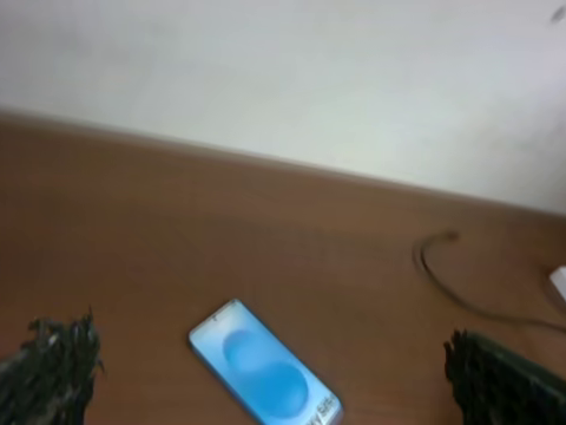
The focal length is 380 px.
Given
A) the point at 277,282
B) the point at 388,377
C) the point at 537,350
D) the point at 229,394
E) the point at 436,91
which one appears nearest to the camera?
the point at 229,394

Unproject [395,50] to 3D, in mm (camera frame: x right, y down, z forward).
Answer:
(164, -235, 555)

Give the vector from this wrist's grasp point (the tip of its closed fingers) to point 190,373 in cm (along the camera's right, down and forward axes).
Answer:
(-8.9, 12.4, 27.7)

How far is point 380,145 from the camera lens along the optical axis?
66.8 cm

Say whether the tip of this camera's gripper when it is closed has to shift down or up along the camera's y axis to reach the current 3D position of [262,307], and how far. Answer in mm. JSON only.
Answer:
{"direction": "down", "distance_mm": 78}

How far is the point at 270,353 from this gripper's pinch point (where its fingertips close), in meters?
0.329

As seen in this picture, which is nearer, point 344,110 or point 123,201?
point 123,201

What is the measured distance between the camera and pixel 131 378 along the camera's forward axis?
354 mm

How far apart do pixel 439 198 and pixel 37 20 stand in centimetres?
70.4

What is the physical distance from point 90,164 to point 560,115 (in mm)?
768

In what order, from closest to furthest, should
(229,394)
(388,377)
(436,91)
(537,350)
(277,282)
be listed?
(229,394) → (388,377) → (277,282) → (537,350) → (436,91)

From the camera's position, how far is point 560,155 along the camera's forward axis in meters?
0.720

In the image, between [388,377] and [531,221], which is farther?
[531,221]

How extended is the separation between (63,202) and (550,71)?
73.8 centimetres

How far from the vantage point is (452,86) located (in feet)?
1.973

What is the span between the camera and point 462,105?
62.7cm

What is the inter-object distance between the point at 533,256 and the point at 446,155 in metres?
0.242

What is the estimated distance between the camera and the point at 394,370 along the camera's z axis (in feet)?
1.442

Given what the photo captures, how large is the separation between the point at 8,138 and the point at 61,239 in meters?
0.207

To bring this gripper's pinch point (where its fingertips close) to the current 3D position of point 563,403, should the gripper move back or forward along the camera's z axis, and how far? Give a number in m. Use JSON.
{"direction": "back", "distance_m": 0.032}

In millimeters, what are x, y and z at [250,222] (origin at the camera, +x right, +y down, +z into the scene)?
(-46, 14, 550)

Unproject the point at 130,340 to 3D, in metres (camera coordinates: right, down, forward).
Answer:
(-0.152, 0.128, 0.379)

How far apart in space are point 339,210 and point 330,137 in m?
0.126

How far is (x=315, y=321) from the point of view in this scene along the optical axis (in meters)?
0.458

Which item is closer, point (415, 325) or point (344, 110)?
point (415, 325)

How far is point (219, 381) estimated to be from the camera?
375 mm

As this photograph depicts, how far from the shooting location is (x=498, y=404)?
78 millimetres
